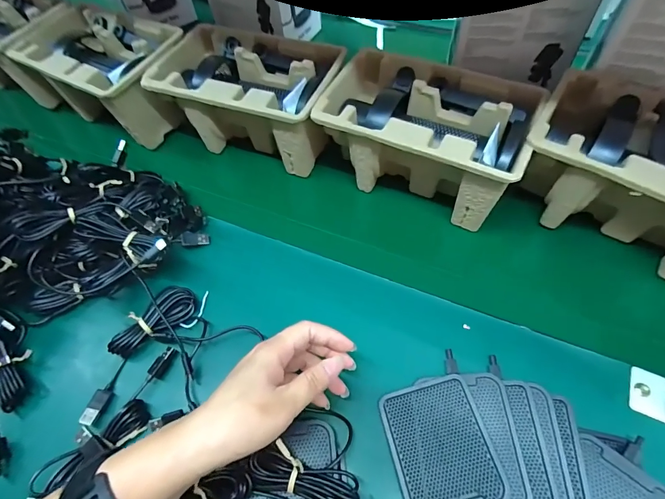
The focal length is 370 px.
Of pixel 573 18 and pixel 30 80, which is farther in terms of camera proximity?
pixel 30 80

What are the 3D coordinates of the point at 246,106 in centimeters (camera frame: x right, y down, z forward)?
(-9.7, -16.3, 41.5)

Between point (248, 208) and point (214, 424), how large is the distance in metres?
0.375

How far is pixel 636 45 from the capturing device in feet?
1.253

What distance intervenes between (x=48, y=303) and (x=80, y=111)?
13.46 inches

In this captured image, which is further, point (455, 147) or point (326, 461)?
point (455, 147)

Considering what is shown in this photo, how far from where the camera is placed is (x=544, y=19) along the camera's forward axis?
1.449 ft

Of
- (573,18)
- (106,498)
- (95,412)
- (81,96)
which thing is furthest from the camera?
(81,96)

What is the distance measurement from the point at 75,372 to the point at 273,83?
406mm

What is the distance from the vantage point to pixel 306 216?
519 mm

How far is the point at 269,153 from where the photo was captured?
52.0cm

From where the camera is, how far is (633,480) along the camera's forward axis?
0.276 meters

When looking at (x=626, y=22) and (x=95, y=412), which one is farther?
(x=626, y=22)

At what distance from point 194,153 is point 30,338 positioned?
1.026ft

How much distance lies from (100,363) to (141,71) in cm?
34.7

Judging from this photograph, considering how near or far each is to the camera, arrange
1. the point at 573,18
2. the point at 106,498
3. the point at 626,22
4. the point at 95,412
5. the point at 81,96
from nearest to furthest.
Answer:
the point at 106,498 < the point at 95,412 < the point at 626,22 < the point at 573,18 < the point at 81,96

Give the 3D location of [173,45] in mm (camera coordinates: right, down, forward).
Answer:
(-207, -265, 475)

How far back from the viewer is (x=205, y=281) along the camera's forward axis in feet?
1.341

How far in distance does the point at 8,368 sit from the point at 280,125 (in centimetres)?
36.6

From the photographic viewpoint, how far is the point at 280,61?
0.487m

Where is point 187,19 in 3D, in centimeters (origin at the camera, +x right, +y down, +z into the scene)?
(-28.4, -45.0, 71.5)

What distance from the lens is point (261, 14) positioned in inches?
23.19

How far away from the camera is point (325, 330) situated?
0.956 feet
